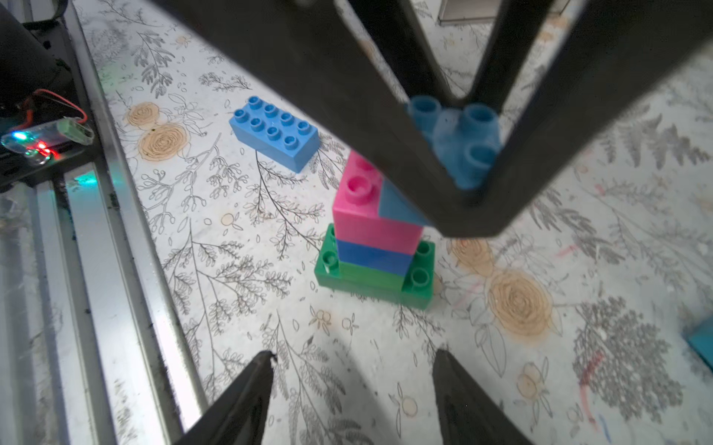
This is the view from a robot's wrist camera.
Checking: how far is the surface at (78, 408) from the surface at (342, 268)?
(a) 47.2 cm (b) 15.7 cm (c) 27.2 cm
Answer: b
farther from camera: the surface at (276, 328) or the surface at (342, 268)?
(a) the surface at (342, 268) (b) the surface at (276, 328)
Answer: b
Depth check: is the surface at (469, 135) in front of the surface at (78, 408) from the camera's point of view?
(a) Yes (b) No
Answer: a
